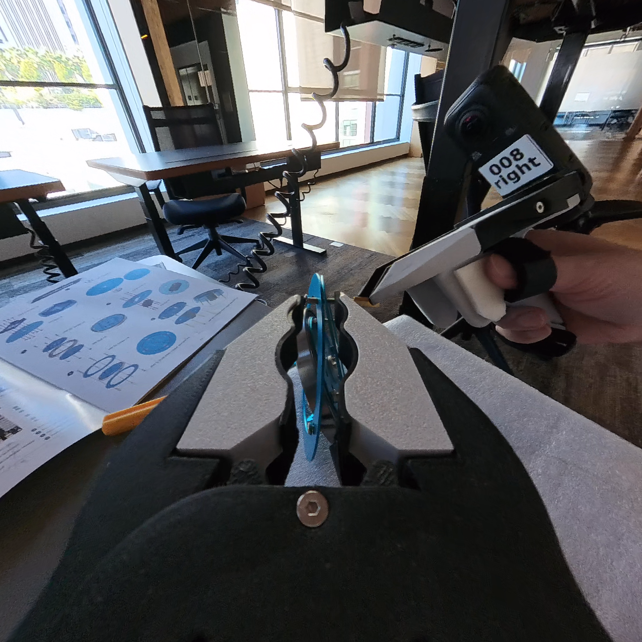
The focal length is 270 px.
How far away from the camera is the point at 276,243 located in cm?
242.0

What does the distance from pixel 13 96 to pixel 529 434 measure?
3673mm

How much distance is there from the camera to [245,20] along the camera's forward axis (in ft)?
10.030

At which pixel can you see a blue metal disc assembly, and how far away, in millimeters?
(314,347), 140 millimeters

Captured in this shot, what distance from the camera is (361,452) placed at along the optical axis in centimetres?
7.1

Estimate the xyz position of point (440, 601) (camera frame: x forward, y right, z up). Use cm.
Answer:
(4.0, 1.8, -4.2)

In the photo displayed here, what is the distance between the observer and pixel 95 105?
96.61 inches

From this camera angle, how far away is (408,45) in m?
0.698

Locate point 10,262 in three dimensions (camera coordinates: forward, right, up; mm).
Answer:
(2202, -2536, 480)

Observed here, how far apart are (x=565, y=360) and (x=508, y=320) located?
1.395 meters

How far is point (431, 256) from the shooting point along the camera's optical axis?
0.479ft

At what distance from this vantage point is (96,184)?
8.736ft

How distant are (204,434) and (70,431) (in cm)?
22.5

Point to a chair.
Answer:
(205, 212)

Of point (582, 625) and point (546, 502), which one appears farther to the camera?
point (546, 502)

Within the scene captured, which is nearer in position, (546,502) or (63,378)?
(546,502)

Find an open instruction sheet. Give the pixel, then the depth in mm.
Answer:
(114, 319), 335 mm

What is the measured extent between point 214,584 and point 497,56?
60.3 cm

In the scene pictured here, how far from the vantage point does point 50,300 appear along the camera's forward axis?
0.364m

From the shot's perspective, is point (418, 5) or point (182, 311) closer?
point (182, 311)
